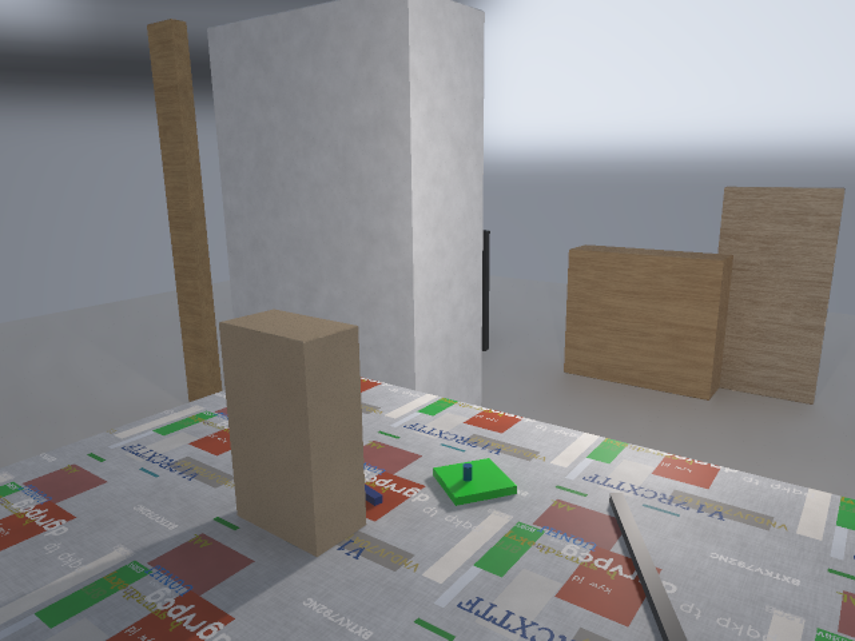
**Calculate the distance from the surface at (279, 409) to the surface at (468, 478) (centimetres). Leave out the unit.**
20.5

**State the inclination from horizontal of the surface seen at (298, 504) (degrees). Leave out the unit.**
90

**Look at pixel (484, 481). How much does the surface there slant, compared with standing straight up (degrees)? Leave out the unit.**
90

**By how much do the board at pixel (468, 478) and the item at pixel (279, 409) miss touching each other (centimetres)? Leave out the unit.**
8.4

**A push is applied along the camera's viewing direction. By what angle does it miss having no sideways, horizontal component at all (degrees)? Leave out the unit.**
76

